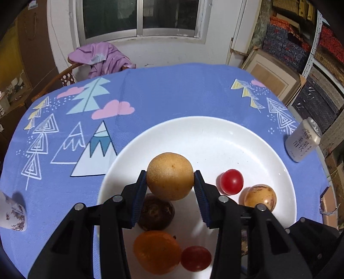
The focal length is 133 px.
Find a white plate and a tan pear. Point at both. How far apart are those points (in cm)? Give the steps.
White plate: at (215, 128), depth ≈ 18.9 cm
Tan pear: at (170, 176), depth ≈ 10.3 cm
Difference across the image ≈ 8.2 cm
Depth difference = 18.9 − 10.3 = 8.6 cm
Distance = √(difference across the image² + depth difference²) = √(8.2² + 8.6²) = 11.9 cm
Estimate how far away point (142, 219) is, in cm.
10.9
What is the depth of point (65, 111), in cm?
23.1
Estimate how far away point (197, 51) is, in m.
1.01
